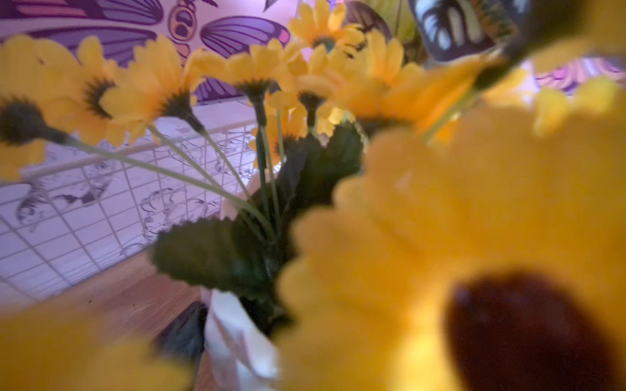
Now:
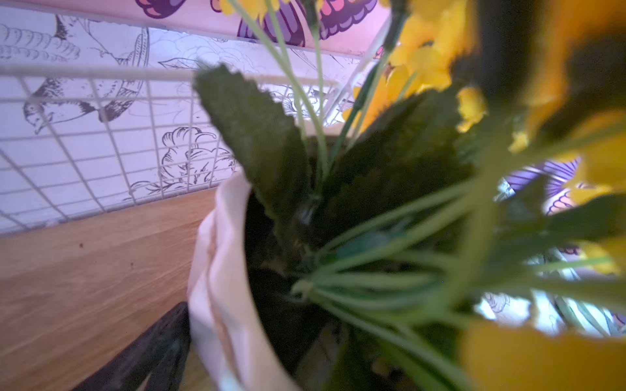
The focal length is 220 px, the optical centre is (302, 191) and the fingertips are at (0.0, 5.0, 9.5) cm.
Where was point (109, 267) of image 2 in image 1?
[115, 313]
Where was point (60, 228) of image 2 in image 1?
[67, 294]
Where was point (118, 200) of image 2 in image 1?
[111, 257]
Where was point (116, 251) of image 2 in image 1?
[119, 298]
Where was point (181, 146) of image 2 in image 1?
[158, 207]
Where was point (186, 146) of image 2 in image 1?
[162, 206]
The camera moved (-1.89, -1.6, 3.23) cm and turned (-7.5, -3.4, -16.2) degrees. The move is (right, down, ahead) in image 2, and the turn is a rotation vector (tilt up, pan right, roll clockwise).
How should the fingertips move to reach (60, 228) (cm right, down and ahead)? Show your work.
Match in image 1: (67, 294)
Lens distortion: small, but non-square pixels can throw off triangulation
Depth ~ 9.7 cm
Right of the camera = (x - centre x) * depth / focal length = (60 - 302) * 9.7 / 220 = -10.7 cm
Down from the camera = (y - centre y) * depth / focal length = (228 - 191) * 9.7 / 220 = 1.6 cm
Offset = (right, down, depth) - fingertips = (-10.7, 1.6, 9.7) - (0.0, 5.0, 9.5) = (-10.7, -3.4, 0.2) cm
Would the fingertips close on that exact spot? no
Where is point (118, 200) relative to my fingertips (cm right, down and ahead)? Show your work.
Match in image 1: (111, 257)
Lens distortion: small, but non-square pixels can throw off triangulation
Depth ~ 11.8 cm
Right of the camera = (x - centre x) * depth / focal length = (118 - 302) * 11.8 / 220 = -9.9 cm
Down from the camera = (y - centre y) * depth / focal length = (200 - 191) * 11.8 / 220 = 0.5 cm
Offset = (right, down, depth) - fingertips = (-9.9, 0.5, 11.8) - (0.0, 5.0, 9.5) = (-9.9, -4.5, 2.3) cm
Would the fingertips close on that exact spot? no
